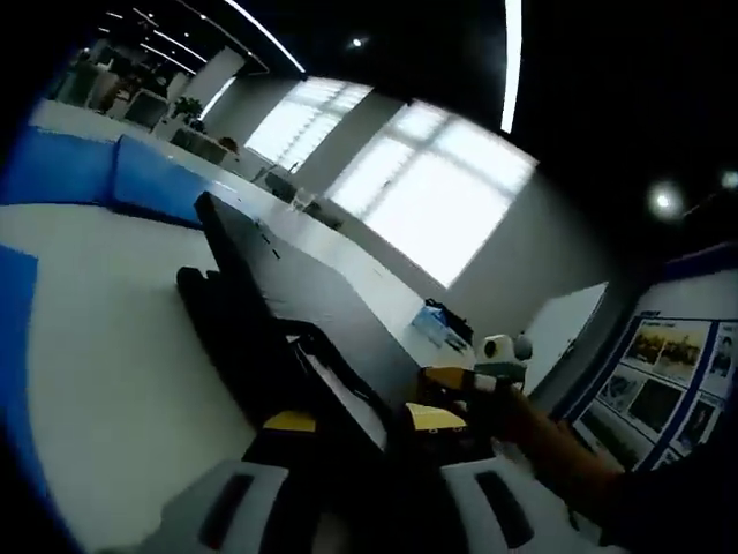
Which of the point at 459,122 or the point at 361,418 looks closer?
the point at 361,418

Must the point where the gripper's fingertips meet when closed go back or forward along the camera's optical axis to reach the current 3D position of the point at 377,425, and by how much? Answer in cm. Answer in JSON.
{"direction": "back", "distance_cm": 2.8}

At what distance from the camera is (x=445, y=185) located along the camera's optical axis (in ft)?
7.282

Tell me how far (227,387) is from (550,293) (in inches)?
94.16

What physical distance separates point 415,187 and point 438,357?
2.232m

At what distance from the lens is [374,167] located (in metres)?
2.567

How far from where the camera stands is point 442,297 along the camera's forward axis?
85.56 inches

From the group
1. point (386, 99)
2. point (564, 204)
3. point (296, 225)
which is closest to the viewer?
point (296, 225)

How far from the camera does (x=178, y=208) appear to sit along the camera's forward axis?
8.50 inches

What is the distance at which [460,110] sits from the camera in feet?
7.112

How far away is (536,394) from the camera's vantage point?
0.669m

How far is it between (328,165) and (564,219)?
2.843 metres

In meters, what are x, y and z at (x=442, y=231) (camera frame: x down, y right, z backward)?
(-0.594, 0.727, -2.212)

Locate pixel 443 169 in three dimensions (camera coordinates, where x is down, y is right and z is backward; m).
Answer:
(-1.307, 0.809, -2.239)

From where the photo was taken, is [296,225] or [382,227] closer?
[296,225]

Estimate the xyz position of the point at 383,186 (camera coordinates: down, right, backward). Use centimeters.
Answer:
(-117.7, 18.6, -250.2)

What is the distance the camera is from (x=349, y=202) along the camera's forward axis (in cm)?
265.5

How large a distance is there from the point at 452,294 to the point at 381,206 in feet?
3.924

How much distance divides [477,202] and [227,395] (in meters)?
2.470

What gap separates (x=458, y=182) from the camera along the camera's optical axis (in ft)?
7.104

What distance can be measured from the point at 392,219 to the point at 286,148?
2314 millimetres

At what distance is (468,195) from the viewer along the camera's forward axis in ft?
6.956

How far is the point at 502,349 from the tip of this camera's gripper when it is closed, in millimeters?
290

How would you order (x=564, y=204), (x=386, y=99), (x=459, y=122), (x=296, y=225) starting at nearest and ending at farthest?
1. (x=296, y=225)
2. (x=564, y=204)
3. (x=459, y=122)
4. (x=386, y=99)

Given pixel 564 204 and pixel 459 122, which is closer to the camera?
pixel 564 204

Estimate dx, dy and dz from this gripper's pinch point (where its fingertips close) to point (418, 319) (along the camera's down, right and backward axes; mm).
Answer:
(21, 145, -538)

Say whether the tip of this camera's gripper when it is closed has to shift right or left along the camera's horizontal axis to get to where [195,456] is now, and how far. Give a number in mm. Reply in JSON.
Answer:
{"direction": "left", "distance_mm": 73}
